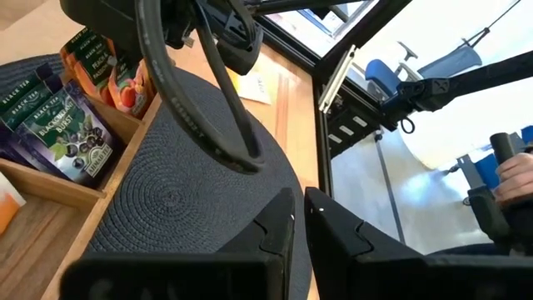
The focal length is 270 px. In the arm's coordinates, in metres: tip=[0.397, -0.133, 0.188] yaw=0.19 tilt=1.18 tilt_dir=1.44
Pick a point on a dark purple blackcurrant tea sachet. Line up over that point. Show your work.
Dark purple blackcurrant tea sachet: at (69, 138)
Where the gripper would land: (143, 294)
Gap right in the image ≈ -0.099 m
Gap up in the image ≈ 0.084 m
Image right, in the arm's axes = (cos(yaw), sin(yaw)) = (cos(0.19), sin(0.19)) = (0.982, 0.189)
Image up, in the arm's axes = (-sin(yaw), cos(yaw)) = (-0.189, 0.982)
Move = gap right * image right + gap up * image up = -0.099 * (0.982, 0.189) + 0.084 * (-0.189, 0.982) = (-0.113, 0.064) m
Goal = tip + move = (0.397, -0.133) + (-0.113, 0.064) = (0.284, -0.069) m
Length of the move = sqrt((-0.113)^2 + 0.064^2) = 0.130 m
Lined up before moving (within 0.02 m)? 0.130 >= 0.02, so no
